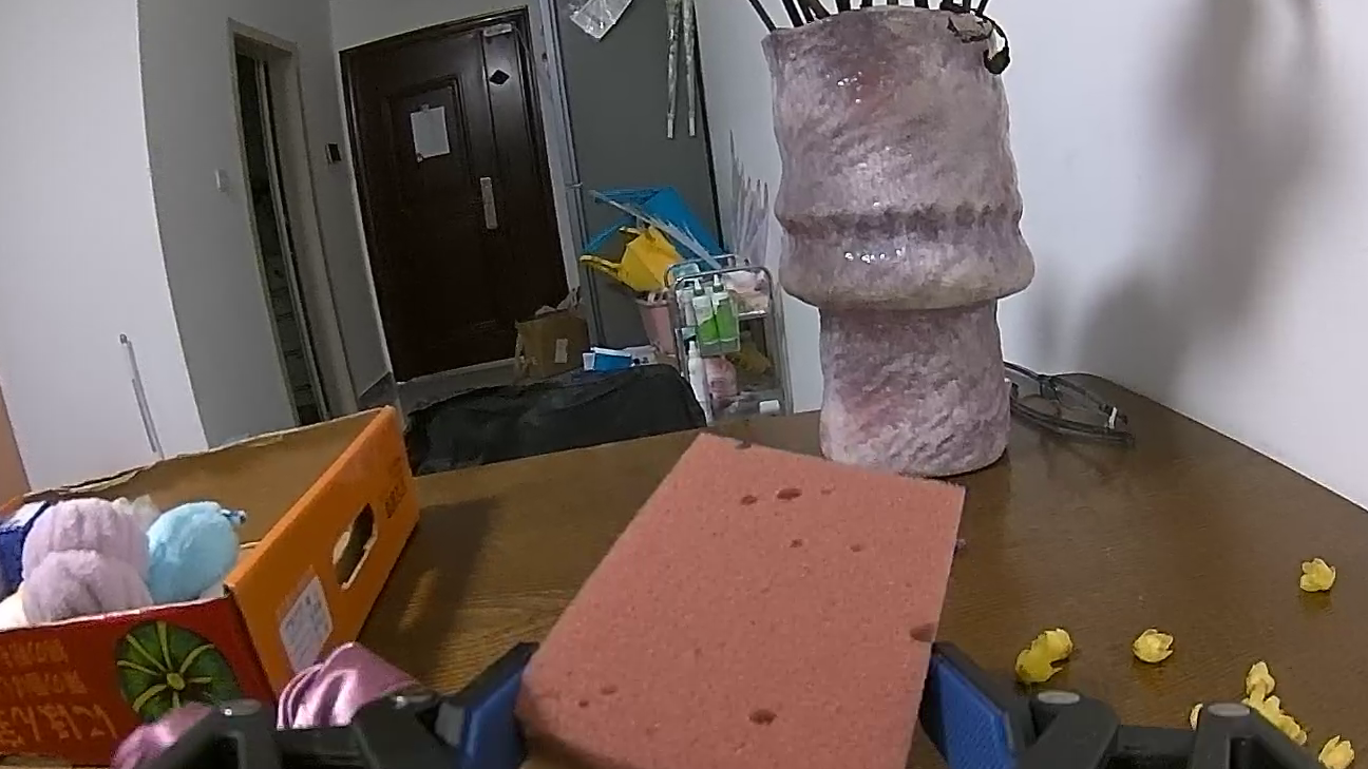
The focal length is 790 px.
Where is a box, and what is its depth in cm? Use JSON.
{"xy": [208, 641], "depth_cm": 21.3}
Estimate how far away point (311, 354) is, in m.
3.483
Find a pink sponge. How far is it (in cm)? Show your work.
Location: (767, 620)
Edges: (561, 615), (922, 693)
Span in pixels = sqrt((922 - 561)**2 + (693 - 615)**2) = 369 px
True span ~ 6.3 cm
Depth = focal length * true span / span in pixels = 790 * 6.3 / 369 = 13.5 cm
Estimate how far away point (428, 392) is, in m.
4.078
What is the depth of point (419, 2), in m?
3.704
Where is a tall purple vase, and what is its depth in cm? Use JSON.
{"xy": [894, 272], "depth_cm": 35.3}
